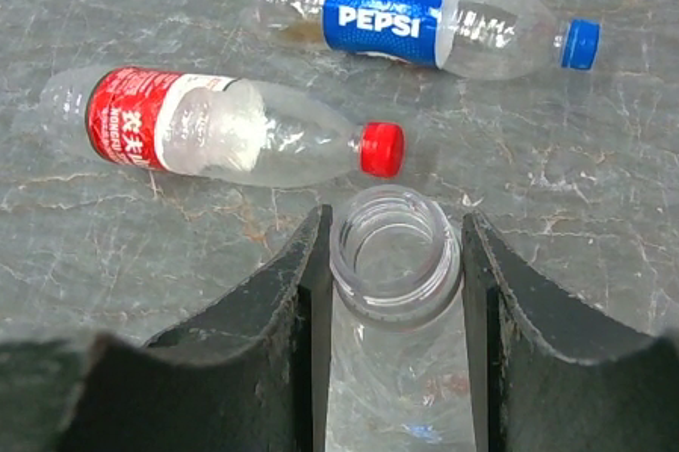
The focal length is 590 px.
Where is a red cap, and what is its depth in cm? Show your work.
Position in the image: (383, 138)
Edge pixels: (381, 123), (381, 176)
Apparent span = 176 - 123 = 53 px
Actual span ≈ 3.0 cm
Depth = focal length · actual span / apparent span = 590 · 3.0 / 53 = 33.4 cm
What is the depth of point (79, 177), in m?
0.400
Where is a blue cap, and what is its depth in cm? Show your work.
Position in the image: (581, 47)
Edge pixels: (576, 68), (586, 20)
Apparent span = √((586 - 576)² + (68 - 20)²) = 49 px
Actual span ≈ 2.9 cm
Depth = focal length · actual span / apparent span = 590 · 2.9 / 49 = 34.9 cm
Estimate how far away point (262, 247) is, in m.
0.359
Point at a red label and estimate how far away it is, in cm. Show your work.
Position in the image: (130, 92)
Edge pixels: (121, 164), (139, 69)
Apparent span = √((139 - 121)² + (164 - 69)²) = 97 px
Actual span ≈ 5.9 cm
Depth = focal length · actual span / apparent span = 590 · 5.9 / 97 = 35.9 cm
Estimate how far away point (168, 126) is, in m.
0.342
